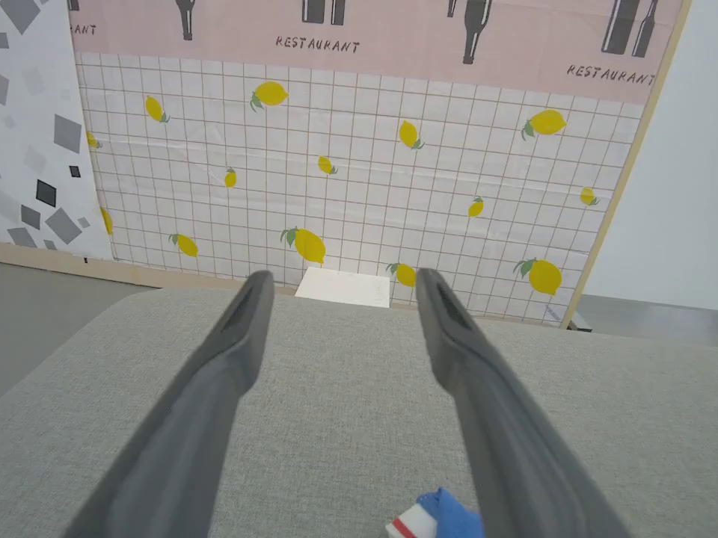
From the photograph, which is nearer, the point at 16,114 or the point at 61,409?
the point at 61,409

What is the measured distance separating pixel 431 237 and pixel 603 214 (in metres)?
0.389

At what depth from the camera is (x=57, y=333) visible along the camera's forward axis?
85.5cm

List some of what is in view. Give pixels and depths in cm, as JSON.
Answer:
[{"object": "lemon-print panel", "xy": [339, 149], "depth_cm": 83.0}, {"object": "garment", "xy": [445, 515], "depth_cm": 21.3}]

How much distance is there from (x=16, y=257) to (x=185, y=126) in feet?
2.527

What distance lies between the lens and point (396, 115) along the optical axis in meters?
0.791

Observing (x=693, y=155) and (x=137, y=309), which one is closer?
(x=137, y=309)

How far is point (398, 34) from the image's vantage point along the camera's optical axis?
71.9cm

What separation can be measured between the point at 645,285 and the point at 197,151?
132.9cm

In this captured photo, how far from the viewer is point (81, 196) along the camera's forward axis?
926mm

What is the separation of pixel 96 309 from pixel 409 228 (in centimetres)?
87.3

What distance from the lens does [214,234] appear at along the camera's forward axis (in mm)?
955

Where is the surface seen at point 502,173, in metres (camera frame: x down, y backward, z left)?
(-0.216, -0.837, -0.321)

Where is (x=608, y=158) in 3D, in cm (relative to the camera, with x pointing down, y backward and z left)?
(-24.2, -81.0, -54.1)

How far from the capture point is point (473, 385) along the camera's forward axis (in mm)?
76

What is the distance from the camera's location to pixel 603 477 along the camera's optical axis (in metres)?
0.263

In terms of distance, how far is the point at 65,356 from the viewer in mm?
332

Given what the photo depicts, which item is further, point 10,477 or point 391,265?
point 391,265
